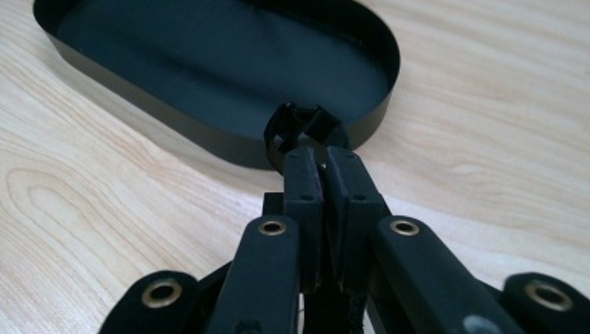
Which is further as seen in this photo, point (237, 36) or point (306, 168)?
point (237, 36)

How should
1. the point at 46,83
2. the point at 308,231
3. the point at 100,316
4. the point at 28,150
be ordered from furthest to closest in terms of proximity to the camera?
the point at 46,83, the point at 28,150, the point at 100,316, the point at 308,231

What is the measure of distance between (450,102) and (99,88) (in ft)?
0.821

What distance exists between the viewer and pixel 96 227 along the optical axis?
178mm

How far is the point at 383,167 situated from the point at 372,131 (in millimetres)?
24

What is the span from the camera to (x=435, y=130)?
21.7cm

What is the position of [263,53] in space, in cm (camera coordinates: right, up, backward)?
(-2.4, 8.8, -25.8)

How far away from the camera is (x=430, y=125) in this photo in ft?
0.719

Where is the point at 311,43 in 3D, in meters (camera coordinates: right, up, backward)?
(0.013, 0.098, -0.264)

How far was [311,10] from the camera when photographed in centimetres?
27.3

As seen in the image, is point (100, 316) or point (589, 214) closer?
point (100, 316)

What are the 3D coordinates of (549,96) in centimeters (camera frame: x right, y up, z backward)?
(17.9, 5.0, -23.5)

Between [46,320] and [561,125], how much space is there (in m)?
0.313

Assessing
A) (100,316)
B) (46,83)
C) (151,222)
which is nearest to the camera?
(100,316)

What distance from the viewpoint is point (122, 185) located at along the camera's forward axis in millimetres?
192

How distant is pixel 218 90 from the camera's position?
0.772 feet

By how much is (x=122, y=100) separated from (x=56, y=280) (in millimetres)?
124

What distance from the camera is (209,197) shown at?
0.618 ft

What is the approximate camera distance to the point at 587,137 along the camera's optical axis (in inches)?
8.41

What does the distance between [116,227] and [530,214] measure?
0.225 metres

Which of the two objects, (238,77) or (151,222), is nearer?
(151,222)

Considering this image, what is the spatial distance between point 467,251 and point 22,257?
0.746ft

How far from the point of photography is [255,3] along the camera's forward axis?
0.289 m
